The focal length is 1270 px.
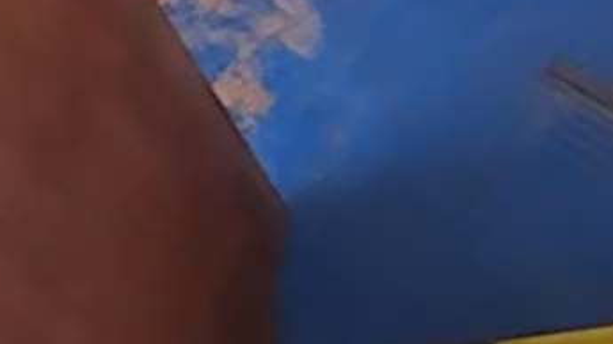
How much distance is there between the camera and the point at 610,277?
42.78 inches

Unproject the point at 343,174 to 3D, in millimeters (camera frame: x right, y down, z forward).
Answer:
(34, 2, 1160)

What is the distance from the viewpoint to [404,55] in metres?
1.271

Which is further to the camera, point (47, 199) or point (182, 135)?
point (182, 135)

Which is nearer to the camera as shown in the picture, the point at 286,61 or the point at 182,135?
the point at 182,135

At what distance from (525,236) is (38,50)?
526mm

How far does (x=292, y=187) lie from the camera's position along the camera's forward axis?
1.164m

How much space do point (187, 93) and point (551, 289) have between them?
1.193 feet

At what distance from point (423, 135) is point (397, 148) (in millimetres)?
28

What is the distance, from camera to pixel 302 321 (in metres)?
1.090

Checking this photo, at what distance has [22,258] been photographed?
0.683 meters

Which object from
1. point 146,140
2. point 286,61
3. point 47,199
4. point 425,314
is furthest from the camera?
point 286,61

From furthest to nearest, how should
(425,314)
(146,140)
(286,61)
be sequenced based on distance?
(286,61)
(425,314)
(146,140)

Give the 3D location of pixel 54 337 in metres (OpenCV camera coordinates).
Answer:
(-0.139, 0.092, 0.696)

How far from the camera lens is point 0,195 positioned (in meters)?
0.682

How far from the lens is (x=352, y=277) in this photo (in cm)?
111.4

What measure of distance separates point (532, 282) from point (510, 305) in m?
0.029

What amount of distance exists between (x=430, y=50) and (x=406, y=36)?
0.031 meters

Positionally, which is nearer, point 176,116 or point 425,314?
point 176,116

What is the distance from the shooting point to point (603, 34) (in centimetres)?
123.8

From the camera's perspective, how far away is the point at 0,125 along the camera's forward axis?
27.39 inches

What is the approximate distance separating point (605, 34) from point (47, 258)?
709mm

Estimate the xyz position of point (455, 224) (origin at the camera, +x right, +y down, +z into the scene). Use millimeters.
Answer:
(133, 47, 1142)
